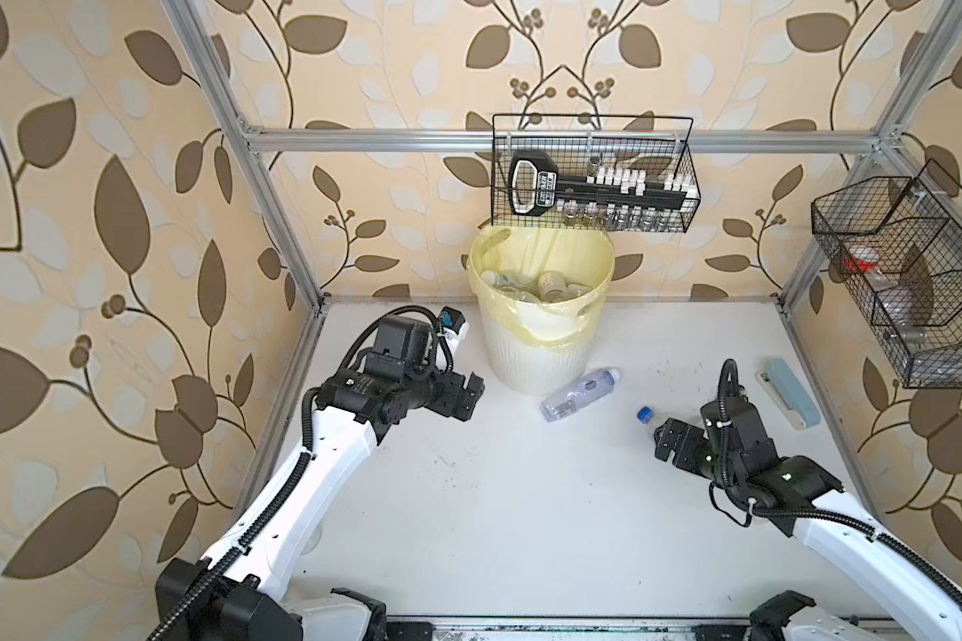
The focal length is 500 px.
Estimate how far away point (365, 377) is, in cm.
55.0
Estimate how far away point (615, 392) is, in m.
1.04
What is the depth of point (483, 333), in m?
1.00
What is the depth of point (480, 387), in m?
0.72
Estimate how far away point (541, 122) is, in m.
0.92
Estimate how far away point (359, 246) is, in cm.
113.8
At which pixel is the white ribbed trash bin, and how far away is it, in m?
(534, 350), 0.895 m
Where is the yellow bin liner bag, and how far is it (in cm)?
(546, 287), 98.7 cm
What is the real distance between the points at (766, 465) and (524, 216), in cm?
56.3
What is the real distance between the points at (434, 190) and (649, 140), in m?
0.43
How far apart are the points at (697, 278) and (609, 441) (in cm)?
49.2
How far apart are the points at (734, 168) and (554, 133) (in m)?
0.37
